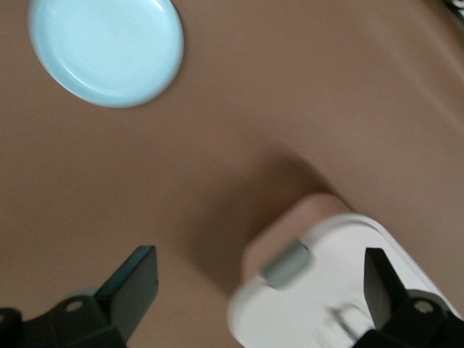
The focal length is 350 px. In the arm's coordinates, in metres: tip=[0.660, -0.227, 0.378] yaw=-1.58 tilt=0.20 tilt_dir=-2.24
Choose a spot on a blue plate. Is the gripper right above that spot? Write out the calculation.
Blue plate: at (108, 33)
Spot straight below the gripper: (234, 123)
Offset right in the picture: about -0.163 m
Offset up in the picture: about 0.135 m
Picture right, in the arm's axes = (cos(yaw), sin(yaw)) = (cos(-1.58), sin(-1.58)) = (-0.009, -1.000)
Picture up, in the arm's axes = (-sin(yaw), cos(yaw)) = (1.000, -0.009)
Move = offset right * picture right + offset up * picture up = -0.163 * (-0.009, -1.000) + 0.135 * (1.000, -0.009) = (0.136, 0.162) m
Target = tip + move = (0.660, -0.227) + (0.136, 0.162) = (0.796, -0.065) m
Distance to move = sqrt(0.136^2 + 0.162^2) = 0.212 m
Lined up (within 0.02 m)? 0.212 >= 0.02, so no
